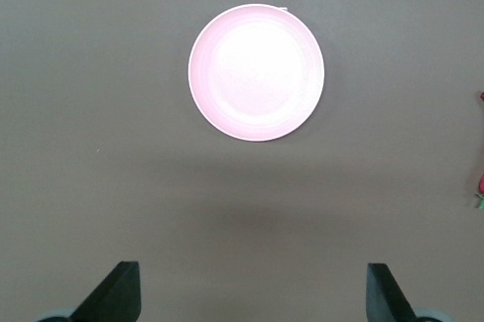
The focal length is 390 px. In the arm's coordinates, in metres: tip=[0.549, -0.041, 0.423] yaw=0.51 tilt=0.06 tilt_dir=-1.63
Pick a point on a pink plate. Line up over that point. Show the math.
Pink plate: at (257, 64)
Where the gripper would land: (281, 129)
Offset right in the picture ≈ -0.034 m
Offset up in the picture ≈ 0.095 m
Picture right, in the arm's axes = (cos(yaw), sin(yaw)) = (cos(0.51), sin(0.51)) = (0.873, 0.488)
Picture up, in the arm's axes = (-sin(yaw), cos(yaw)) = (-0.488, 0.873)
Move = offset right * picture right + offset up * picture up = -0.034 * (0.873, 0.488) + 0.095 * (-0.488, 0.873) = (-0.076, 0.066) m
Target = tip + move = (0.549, -0.041) + (-0.076, 0.066) = (0.473, 0.025) m
Length of the move = sqrt((-0.076)^2 + 0.066^2) = 0.101 m
Lined up before moving (within 0.02 m)? 0.101 >= 0.02, so no
